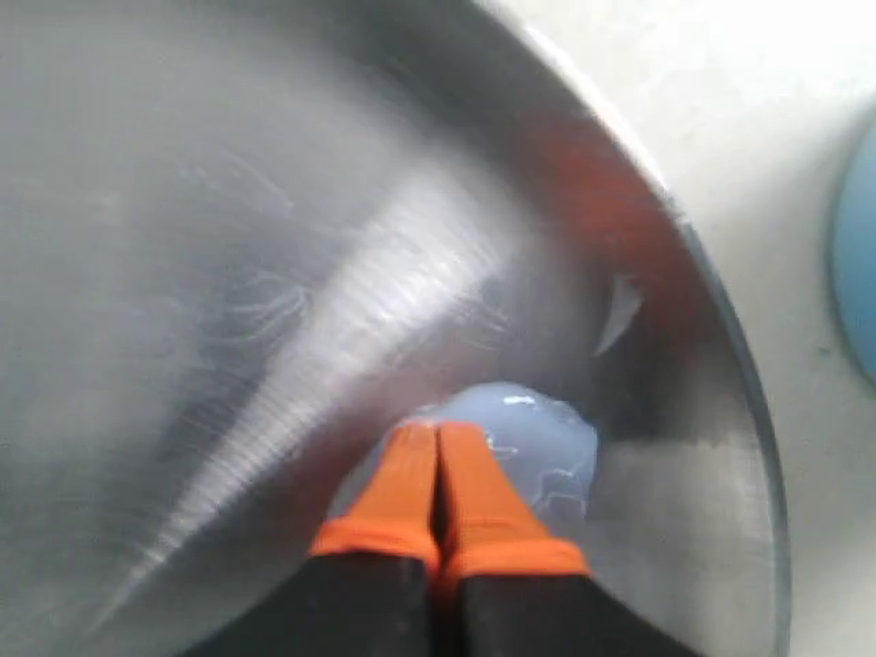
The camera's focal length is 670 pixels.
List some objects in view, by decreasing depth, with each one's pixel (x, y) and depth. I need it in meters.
- light blue round object: [854, 237]; 0.137 m
- light blue round object: [548, 452]; 0.130 m
- stainless steel bowl: [241, 241]; 0.115 m

